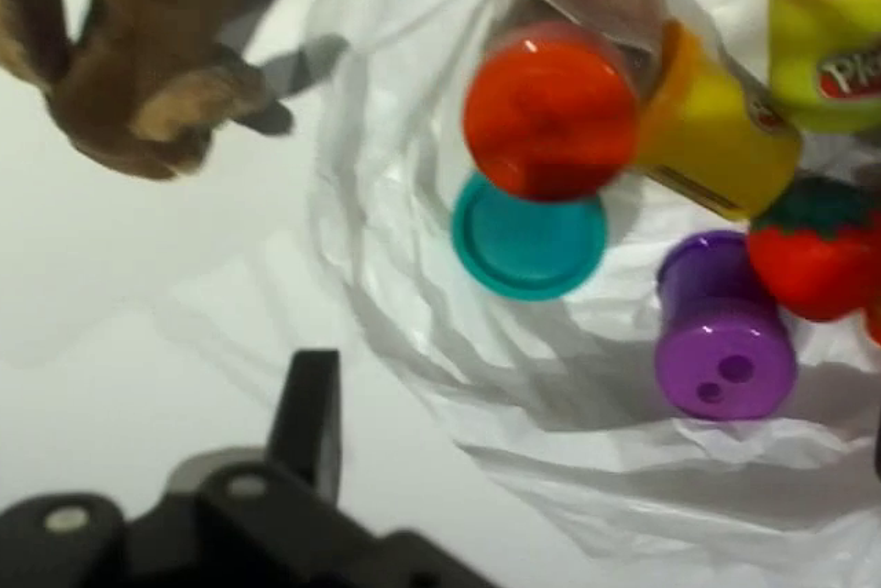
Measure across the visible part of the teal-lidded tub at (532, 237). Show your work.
True size ~ 5.1 cm
Opposite edges: (450, 227), (601, 258)
Apparent size = sqrt((601 - 450)**2 + (258 - 227)**2) = 154 px
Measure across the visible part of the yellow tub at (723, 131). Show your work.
True size ~ 4.0 cm
Opposite edges: (662, 183), (747, 85)
Apparent size = sqrt((747 - 662)**2 + (183 - 85)**2) = 130 px
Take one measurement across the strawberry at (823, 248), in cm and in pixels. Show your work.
True size ~ 4.6 cm
Opposite edges: (803, 317), (843, 182)
Apparent size = sqrt((843 - 803)**2 + (317 - 182)**2) = 141 px
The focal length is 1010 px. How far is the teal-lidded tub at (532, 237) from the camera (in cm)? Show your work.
Depth = focal length * true size / apparent size = 1010 * 5.1 / 154 = 33.4 cm
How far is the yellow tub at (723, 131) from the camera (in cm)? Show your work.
Depth = focal length * true size / apparent size = 1010 * 4.0 / 130 = 31.1 cm
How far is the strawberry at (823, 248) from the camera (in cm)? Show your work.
Depth = focal length * true size / apparent size = 1010 * 4.6 / 141 = 33.0 cm
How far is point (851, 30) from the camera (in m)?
0.286
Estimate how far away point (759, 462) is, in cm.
33.5
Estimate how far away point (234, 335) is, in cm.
45.3
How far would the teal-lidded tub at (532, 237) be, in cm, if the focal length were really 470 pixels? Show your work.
Depth = focal length * true size / apparent size = 470 * 5.1 / 154 = 15.6 cm
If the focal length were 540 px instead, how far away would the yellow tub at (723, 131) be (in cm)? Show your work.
Depth = focal length * true size / apparent size = 540 * 4.0 / 130 = 16.6 cm
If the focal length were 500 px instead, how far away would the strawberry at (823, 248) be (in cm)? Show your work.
Depth = focal length * true size / apparent size = 500 * 4.6 / 141 = 16.3 cm
